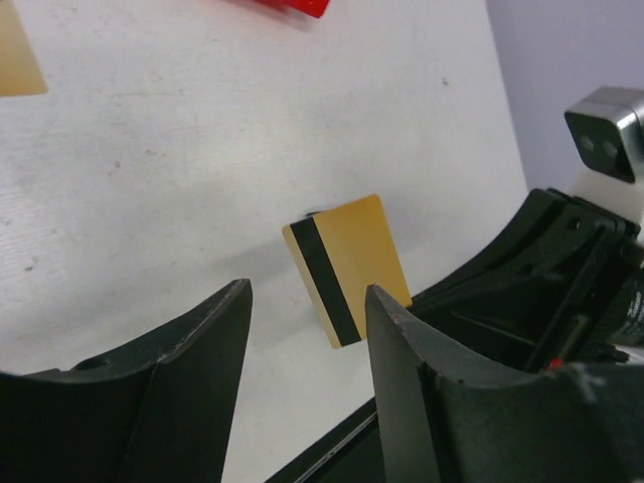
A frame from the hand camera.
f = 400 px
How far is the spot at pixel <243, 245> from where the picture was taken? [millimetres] 324 millimetres
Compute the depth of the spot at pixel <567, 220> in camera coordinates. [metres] 0.203 metres
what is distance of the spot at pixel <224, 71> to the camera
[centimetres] 32.7 centimetres
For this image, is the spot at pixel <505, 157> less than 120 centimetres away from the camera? Yes
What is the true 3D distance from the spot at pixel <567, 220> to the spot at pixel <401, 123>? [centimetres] 30.0 centimetres
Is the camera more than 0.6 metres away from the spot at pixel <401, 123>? No
